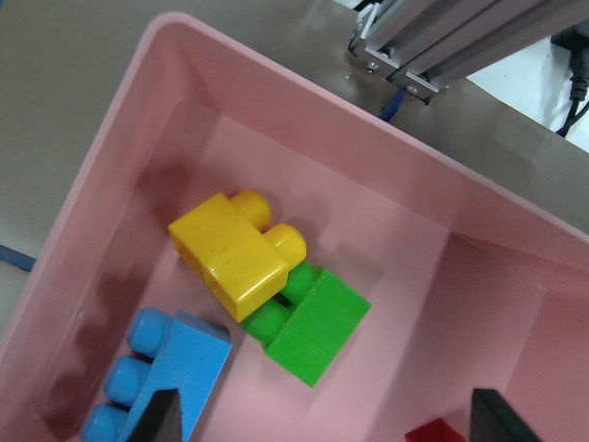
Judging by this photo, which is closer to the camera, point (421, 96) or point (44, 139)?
point (44, 139)

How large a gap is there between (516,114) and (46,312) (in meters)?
0.342

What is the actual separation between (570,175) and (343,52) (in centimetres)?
20.3

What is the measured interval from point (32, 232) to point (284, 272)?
16.0 cm

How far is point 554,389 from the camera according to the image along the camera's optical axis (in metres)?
0.326

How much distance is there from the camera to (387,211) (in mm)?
341

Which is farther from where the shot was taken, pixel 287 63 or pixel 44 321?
pixel 287 63

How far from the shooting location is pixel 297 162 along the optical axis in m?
0.328

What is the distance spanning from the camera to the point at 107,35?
303 millimetres

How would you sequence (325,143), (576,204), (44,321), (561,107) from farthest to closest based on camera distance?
(561,107) > (576,204) > (325,143) > (44,321)

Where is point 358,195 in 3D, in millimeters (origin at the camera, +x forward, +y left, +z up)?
(336, -45, 18)

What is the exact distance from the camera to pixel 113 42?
304 mm

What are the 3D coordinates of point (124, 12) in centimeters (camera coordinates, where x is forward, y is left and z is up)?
(30.5, 10.9, 13.3)

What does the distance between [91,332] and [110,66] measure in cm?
17.1

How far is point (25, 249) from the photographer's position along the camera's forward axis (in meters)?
0.295

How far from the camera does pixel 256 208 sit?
0.300m

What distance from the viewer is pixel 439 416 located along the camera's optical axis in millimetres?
353

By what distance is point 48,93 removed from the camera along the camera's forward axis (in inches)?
11.68

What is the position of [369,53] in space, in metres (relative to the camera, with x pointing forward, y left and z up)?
(0.313, -0.049, 0.110)

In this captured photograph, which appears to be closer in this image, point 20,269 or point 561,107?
point 20,269

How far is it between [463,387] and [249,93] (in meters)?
0.265

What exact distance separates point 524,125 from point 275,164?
0.642 ft

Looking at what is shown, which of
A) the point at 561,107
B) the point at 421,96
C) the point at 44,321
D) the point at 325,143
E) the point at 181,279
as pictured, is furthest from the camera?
the point at 561,107
